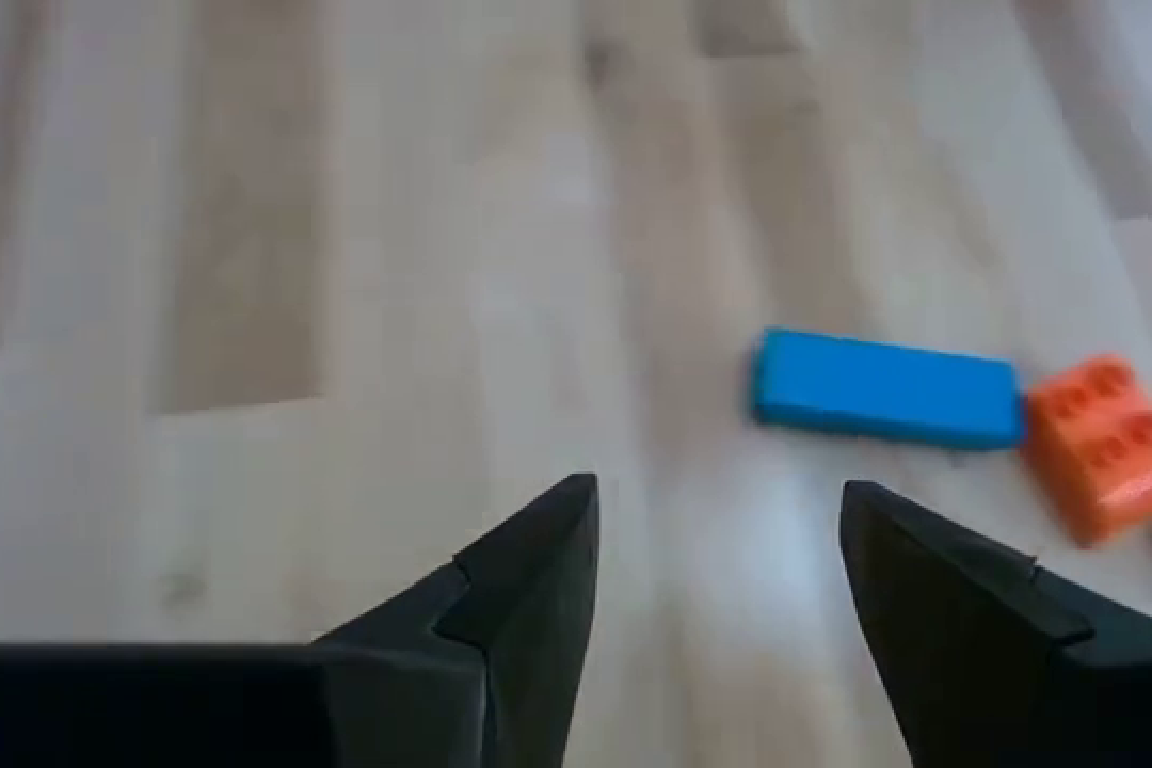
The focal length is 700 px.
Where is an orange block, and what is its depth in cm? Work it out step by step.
Position in the image: (1108, 444)
Opposite edges: (1058, 373), (1147, 521)
Apparent size = sqrt((1147 - 1058)^2 + (521 - 373)^2) = 173 px
Actual size ≈ 4.6 cm
Depth = focal length * actual size / apparent size = 700 * 4.6 / 173 = 18.6 cm
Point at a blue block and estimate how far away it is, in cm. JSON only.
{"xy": [888, 393], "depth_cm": 19.6}
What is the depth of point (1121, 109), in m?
0.261
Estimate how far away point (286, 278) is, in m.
0.211
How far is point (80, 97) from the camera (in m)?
0.229
